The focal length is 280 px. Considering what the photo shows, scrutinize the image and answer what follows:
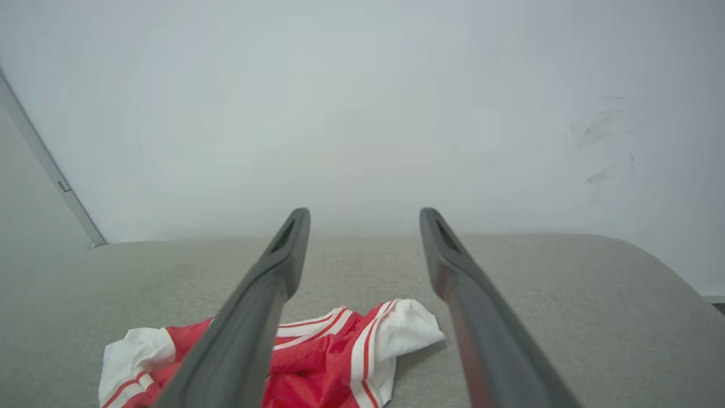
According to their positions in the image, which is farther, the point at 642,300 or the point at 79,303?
the point at 79,303

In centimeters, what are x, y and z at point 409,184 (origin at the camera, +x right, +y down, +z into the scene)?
(10.6, -3.5, 60.0)

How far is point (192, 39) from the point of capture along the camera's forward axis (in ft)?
1.842

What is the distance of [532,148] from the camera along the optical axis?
1.711ft

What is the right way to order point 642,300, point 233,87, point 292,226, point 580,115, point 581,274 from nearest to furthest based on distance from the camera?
point 292,226, point 642,300, point 581,274, point 580,115, point 233,87

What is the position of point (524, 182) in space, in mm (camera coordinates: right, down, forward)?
(330, -37, 550)

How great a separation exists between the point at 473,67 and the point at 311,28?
305 millimetres

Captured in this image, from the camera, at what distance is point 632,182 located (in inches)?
20.09

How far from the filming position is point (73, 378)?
0.286 meters

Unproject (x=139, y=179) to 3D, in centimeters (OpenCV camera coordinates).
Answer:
(-61.9, -5.8, 75.3)

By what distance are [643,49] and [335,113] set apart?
53.8 centimetres

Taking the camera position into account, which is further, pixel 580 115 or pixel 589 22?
pixel 580 115

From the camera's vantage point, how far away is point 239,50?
551 millimetres

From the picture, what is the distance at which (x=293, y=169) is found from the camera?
0.640 m

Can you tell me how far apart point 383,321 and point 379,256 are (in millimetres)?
171

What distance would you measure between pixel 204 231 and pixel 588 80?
948mm

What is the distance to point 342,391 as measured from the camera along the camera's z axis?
0.713 ft

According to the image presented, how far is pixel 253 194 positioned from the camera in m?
0.692

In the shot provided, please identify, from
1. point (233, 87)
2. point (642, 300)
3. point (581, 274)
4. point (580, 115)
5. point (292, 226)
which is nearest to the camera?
point (292, 226)

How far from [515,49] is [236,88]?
1.787ft

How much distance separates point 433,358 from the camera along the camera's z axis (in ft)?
0.845

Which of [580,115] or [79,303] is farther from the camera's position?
[580,115]

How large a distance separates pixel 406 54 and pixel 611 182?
1.528 ft
